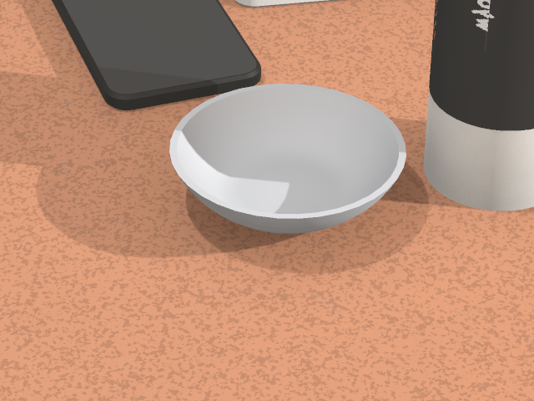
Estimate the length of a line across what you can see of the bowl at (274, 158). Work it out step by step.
Actual size ≈ 9.5 cm
Edges: (171, 158), (405, 158)
Size in the image = 405 − 171 = 234 px
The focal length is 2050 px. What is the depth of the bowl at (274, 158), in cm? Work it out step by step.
Distance from the camera = focal length × actual size / size in the image = 2050 × 9.5 / 234 = 83.2 cm
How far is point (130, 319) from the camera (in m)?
0.79
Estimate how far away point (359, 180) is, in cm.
85.1
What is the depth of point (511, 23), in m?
0.79
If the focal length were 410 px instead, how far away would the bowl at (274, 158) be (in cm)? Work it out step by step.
Distance from the camera = focal length × actual size / size in the image = 410 × 9.5 / 234 = 16.6 cm
